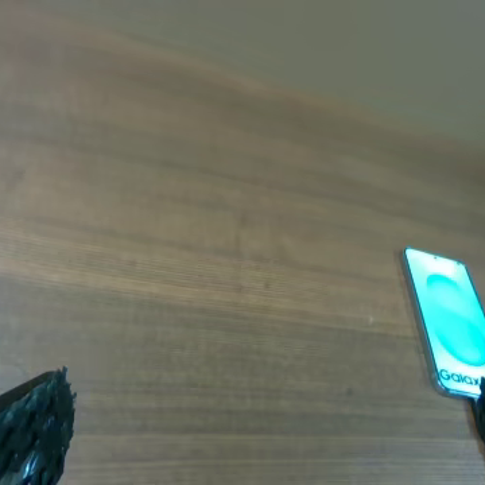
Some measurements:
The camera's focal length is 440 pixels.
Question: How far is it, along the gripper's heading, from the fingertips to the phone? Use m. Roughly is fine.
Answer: I'd say 0.19m.

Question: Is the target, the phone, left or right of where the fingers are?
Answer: My answer: right.

